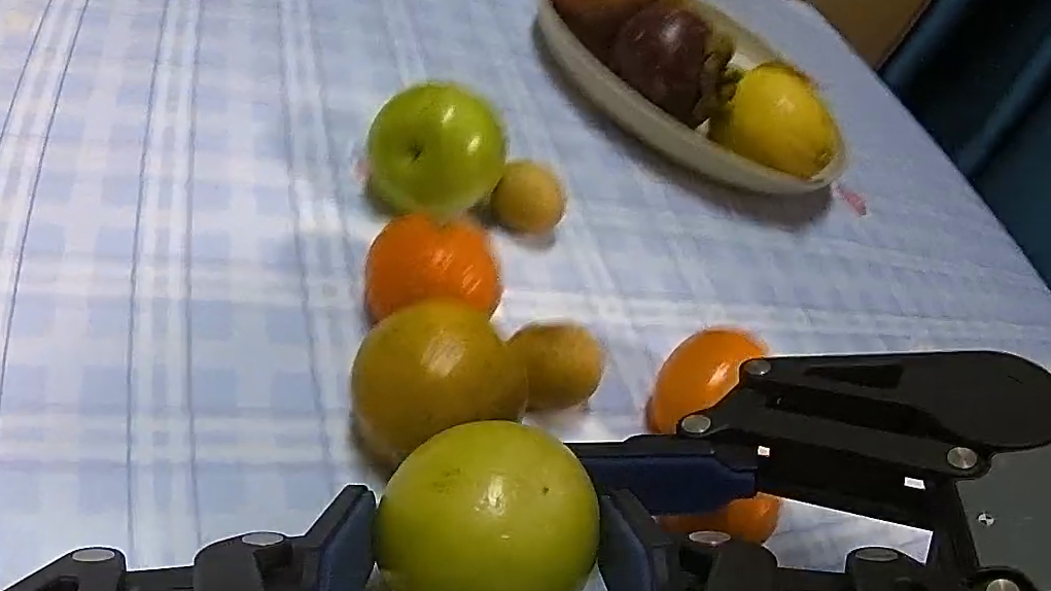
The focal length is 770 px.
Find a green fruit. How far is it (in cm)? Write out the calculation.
Location: (436, 148)
Endpoints: (368, 150), (505, 150)
Apparent size = 505 - 368 = 137 px
Actual size ≈ 4.3 cm
Distance from the camera = focal length × actual size / apparent size = 770 × 4.3 / 137 = 24.2 cm
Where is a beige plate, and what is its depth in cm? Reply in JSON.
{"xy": [608, 93], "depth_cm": 32.6}
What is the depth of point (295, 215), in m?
0.24
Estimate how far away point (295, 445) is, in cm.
18.7
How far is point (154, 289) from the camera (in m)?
0.20
